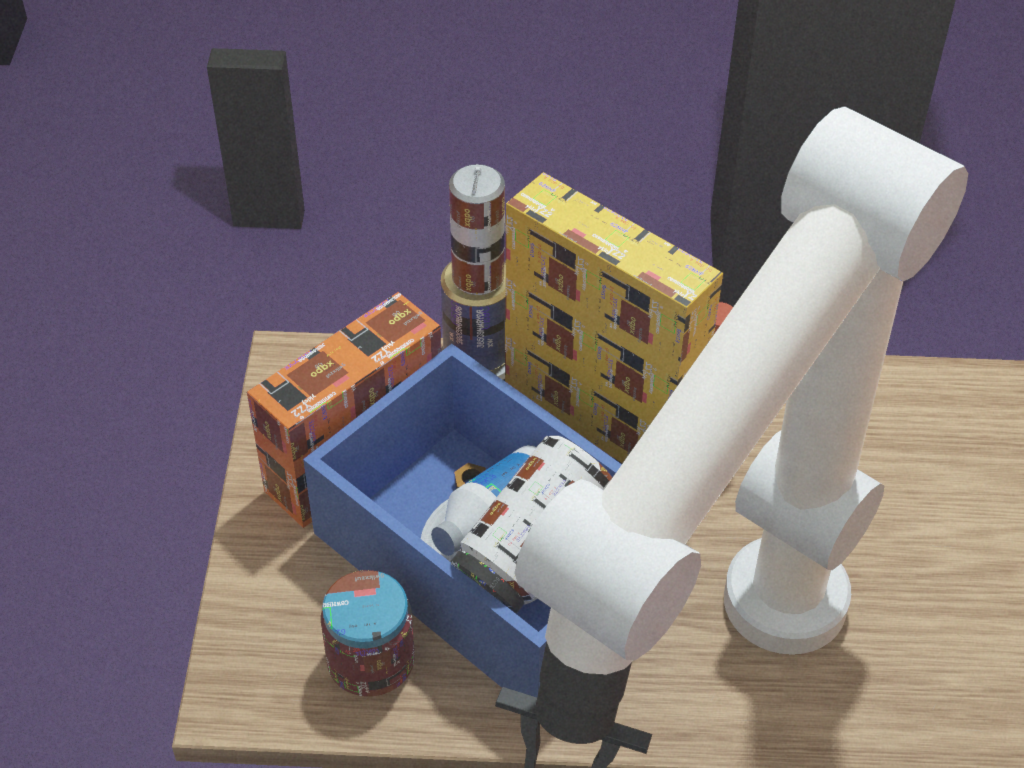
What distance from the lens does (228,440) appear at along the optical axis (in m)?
2.837

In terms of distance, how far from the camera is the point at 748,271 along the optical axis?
2.949m

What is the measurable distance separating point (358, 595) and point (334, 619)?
0.032 metres

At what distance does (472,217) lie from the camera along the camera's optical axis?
1.602 m

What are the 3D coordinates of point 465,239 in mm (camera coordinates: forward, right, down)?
(1627, -45, -140)

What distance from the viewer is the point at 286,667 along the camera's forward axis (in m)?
1.576

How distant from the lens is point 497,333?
1725mm

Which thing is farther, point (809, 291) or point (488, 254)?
point (488, 254)

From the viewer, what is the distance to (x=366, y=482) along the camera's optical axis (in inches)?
66.04

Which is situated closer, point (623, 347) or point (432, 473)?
point (623, 347)

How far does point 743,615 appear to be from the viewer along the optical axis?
157.8cm

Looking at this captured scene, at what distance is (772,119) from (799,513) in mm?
1352

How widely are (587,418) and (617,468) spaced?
12.7 centimetres

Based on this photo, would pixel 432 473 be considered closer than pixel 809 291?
No

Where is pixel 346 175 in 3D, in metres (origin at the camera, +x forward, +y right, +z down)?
(3.263, -0.321, -0.404)

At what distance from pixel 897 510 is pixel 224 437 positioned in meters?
1.439

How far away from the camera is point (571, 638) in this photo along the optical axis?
119.2 cm

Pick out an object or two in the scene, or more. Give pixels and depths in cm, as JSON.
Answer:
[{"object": "box", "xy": [334, 392], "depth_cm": 158.8}]
